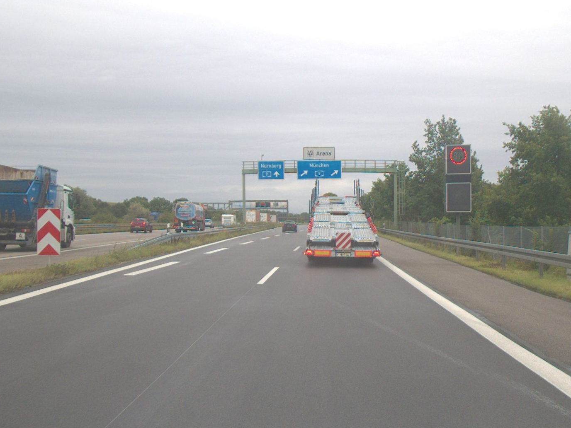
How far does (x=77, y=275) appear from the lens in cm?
1861

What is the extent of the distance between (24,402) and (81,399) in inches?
17.9

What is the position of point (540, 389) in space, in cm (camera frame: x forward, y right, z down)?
(609, 237, 156)

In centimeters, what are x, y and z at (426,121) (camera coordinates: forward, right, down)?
(6830, 1448, -914)

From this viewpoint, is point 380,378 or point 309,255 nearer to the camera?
point 380,378

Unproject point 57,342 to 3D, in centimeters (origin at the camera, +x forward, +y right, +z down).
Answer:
(855, -283, 154)

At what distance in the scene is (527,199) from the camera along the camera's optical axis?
45946 mm

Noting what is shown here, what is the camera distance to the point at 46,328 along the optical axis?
374 inches

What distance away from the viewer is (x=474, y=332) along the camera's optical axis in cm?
934

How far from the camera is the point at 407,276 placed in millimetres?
18859

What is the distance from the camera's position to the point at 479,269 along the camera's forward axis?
72.9ft

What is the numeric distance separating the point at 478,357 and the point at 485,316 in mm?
3460

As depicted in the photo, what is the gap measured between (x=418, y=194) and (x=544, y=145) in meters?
21.3

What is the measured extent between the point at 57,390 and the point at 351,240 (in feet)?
52.0

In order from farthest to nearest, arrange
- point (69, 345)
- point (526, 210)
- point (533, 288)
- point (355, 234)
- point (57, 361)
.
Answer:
point (526, 210) > point (355, 234) > point (533, 288) > point (69, 345) > point (57, 361)

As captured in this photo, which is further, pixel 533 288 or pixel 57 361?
pixel 533 288

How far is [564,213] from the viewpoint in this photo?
4597 cm

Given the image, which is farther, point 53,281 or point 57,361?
point 53,281

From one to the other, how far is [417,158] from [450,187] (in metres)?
28.6

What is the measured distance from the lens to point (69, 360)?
7.41 metres

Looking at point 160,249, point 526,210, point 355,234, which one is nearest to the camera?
point 355,234

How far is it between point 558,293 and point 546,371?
27.5ft

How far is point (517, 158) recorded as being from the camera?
48.3m
